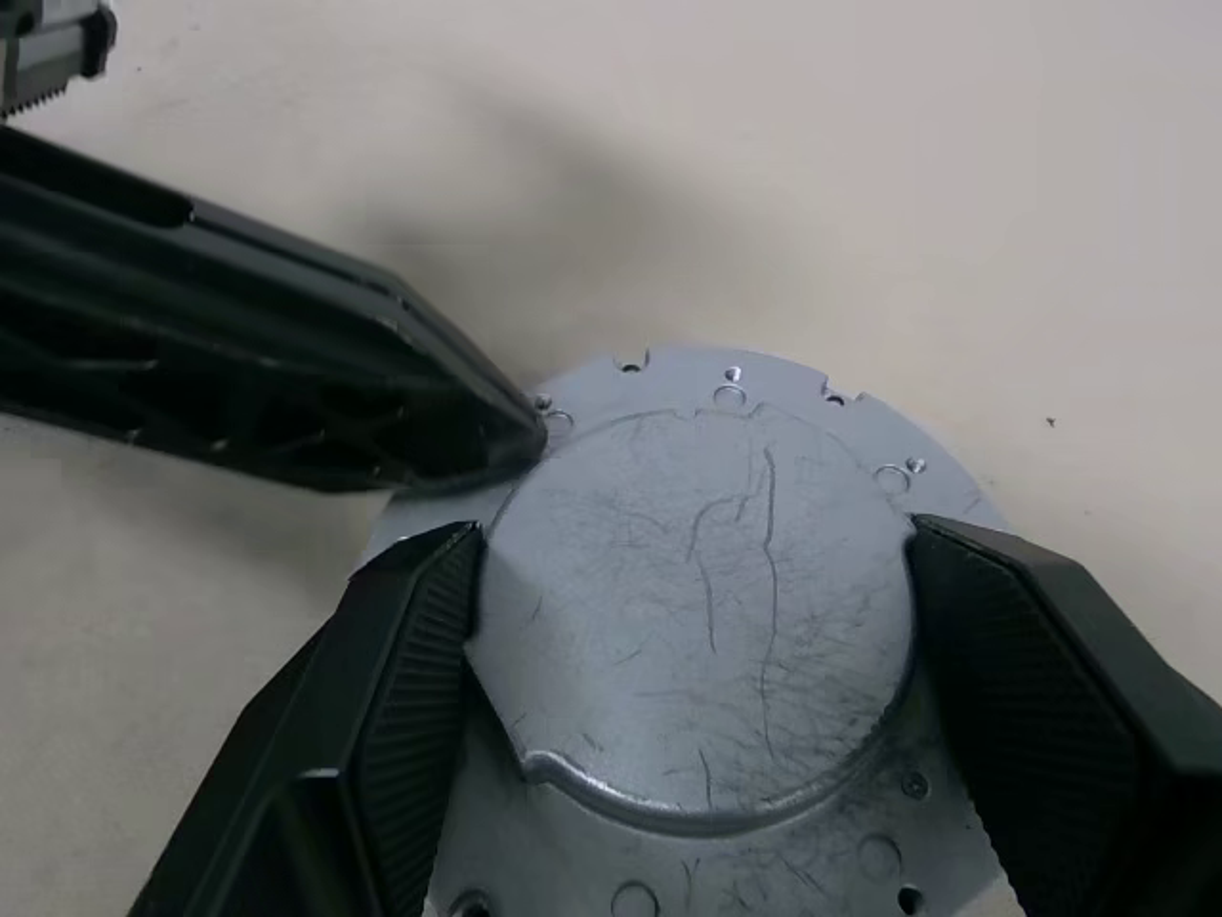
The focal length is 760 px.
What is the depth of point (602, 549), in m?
0.094
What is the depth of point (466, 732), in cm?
8.5
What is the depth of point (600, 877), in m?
0.077
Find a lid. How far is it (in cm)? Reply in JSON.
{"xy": [176, 325], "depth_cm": 7.5}
